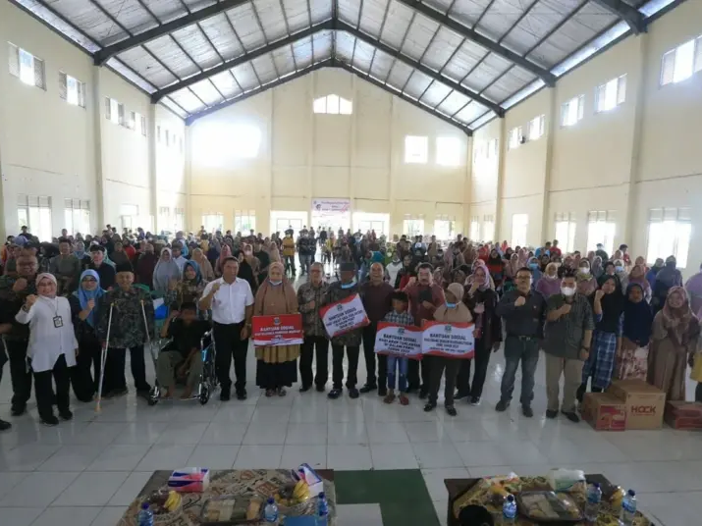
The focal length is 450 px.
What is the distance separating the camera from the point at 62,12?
1224 cm

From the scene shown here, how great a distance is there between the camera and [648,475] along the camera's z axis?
399 centimetres

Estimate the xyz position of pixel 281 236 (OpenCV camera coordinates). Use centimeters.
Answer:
(-390, -151, 2517)

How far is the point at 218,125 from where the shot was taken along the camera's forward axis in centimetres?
2493

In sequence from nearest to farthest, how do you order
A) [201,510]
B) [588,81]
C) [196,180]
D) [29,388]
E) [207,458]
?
[201,510] → [207,458] → [29,388] → [588,81] → [196,180]

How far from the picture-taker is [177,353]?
17.0 ft

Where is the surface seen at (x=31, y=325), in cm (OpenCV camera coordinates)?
(-319, 62, 447)

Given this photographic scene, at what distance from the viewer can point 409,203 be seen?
2611 cm

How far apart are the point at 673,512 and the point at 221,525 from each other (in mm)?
3352

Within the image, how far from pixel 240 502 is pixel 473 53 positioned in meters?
18.2

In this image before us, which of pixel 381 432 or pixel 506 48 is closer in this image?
pixel 381 432

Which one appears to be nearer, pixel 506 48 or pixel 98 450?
pixel 98 450

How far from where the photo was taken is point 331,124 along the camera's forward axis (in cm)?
2499

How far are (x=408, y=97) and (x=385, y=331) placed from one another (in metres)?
22.2

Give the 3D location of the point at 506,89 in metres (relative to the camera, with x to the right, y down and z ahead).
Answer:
(6.69, -7.48, 19.58)

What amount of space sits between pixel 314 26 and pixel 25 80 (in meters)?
11.4

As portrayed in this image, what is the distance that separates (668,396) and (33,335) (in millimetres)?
6861

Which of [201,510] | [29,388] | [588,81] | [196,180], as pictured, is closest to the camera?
[201,510]

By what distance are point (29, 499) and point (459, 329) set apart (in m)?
4.15

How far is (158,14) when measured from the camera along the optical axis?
46.5 ft

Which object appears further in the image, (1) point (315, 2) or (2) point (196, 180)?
(2) point (196, 180)

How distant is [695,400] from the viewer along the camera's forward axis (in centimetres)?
526

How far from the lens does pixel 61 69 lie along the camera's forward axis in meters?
13.5
